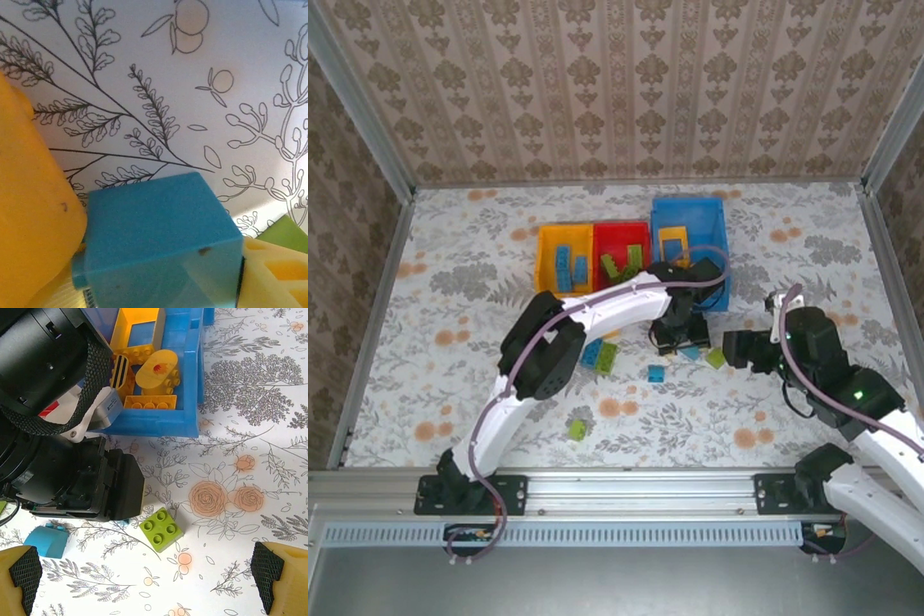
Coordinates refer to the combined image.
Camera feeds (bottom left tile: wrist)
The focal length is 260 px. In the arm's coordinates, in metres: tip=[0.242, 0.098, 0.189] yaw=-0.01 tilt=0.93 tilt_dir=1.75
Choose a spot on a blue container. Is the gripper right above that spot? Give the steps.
Blue container: pixel (193, 379)
Spot straight below the gripper: (191, 574)
Offset right in the picture ≈ 0.026 m
Offset up in the picture ≈ 0.153 m
Picture right, in the arm's axes = (cos(yaw), sin(yaw)) = (cos(-0.01), sin(-0.01)) = (1.000, -0.010)
Picture up, in the arm's axes = (-sin(yaw), cos(yaw)) = (0.010, 1.000)
Move = offset right × picture right + offset up × picture up = 0.026 × (1.000, -0.010) + 0.153 × (0.010, 1.000) = (0.028, 0.153) m
Target = tip + move = (0.242, 0.098) + (0.028, 0.153) = (0.270, 0.251) m
Length of the move = √(0.028² + 0.153²) = 0.156 m
Lined up (within 0.02 m)? 0.156 ≥ 0.02, so no
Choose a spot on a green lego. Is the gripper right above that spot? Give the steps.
Green lego: pixel (161, 529)
Spot straight below the gripper: (191, 574)
Offset right in the picture ≈ -0.023 m
Offset up in the picture ≈ 0.041 m
Picture right, in the arm's axes = (cos(yaw), sin(yaw)) = (cos(-0.01), sin(-0.01)) = (1.000, -0.010)
Picture up, in the arm's axes = (-sin(yaw), cos(yaw)) = (0.010, 1.000)
Move = offset right × picture right + offset up × picture up = -0.023 × (1.000, -0.010) + 0.041 × (0.010, 1.000) = (-0.023, 0.041) m
Target = tip + move = (0.242, 0.098) + (-0.023, 0.041) = (0.219, 0.139) m
Length of the move = √((-0.023)² + 0.041²) = 0.047 m
Lined up (within 0.02 m)? 0.047 ≥ 0.02, so no
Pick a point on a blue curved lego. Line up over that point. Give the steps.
Blue curved lego: pixel (49, 540)
Spot straight below the gripper: (191, 574)
Offset right in the picture ≈ -0.142 m
Offset up in the picture ≈ 0.036 m
Picture right, in the arm's axes = (cos(yaw), sin(yaw)) = (cos(-0.01), sin(-0.01)) = (1.000, -0.010)
Picture up, in the arm's axes = (-sin(yaw), cos(yaw)) = (0.010, 1.000)
Move = offset right × picture right + offset up × picture up = -0.142 × (1.000, -0.010) + 0.036 × (0.010, 1.000) = (-0.142, 0.037) m
Target = tip + move = (0.242, 0.098) + (-0.142, 0.037) = (0.100, 0.135) m
Length of the move = √((-0.142)² + 0.037²) = 0.147 m
Already lined up (within 0.02 m)? 0.147 ≥ 0.02, so no
